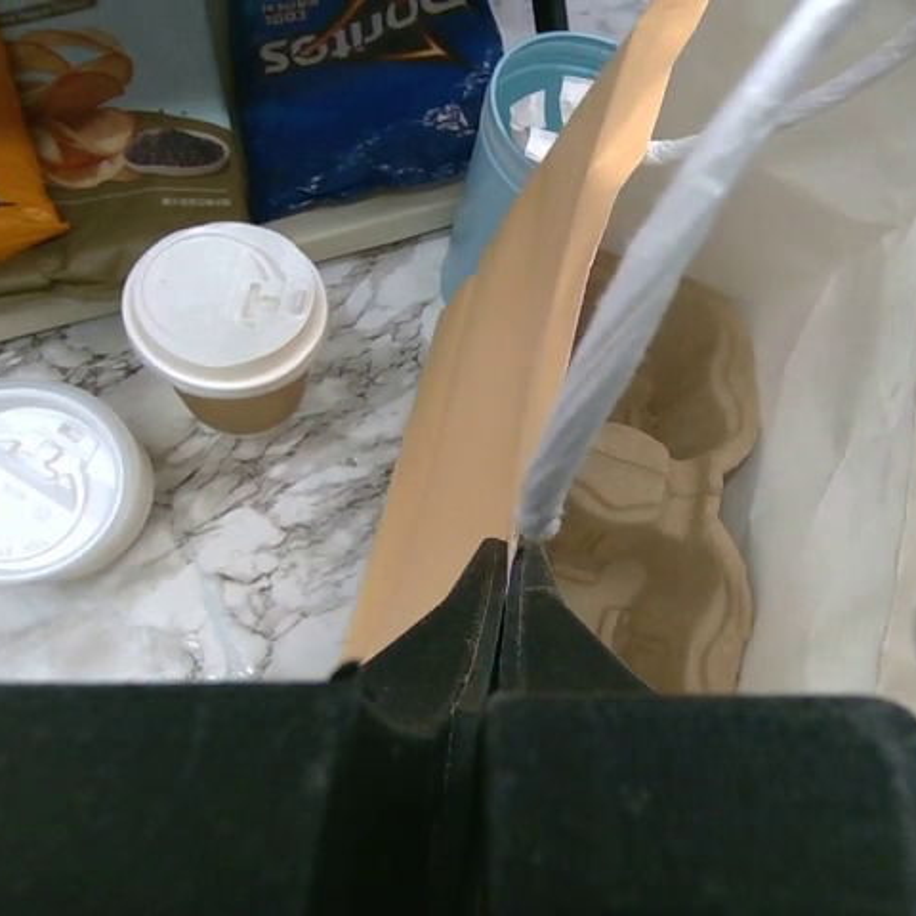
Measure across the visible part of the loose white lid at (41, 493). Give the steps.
Physical span ≈ 9.0 cm
Endpoints: (41, 382), (41, 581)
Span in the image = 581 - 382 = 199 px
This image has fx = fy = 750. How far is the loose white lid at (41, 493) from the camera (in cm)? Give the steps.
Distance from the camera = focal length · physical span / span in the image = 750 · 9.0 / 199 = 33.9 cm
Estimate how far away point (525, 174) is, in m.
0.345
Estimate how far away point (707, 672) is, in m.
0.242
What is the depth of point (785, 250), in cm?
26.2
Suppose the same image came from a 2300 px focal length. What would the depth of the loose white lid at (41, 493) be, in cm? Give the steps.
Distance from the camera = focal length · physical span / span in the image = 2300 · 9.0 / 199 = 104.0 cm
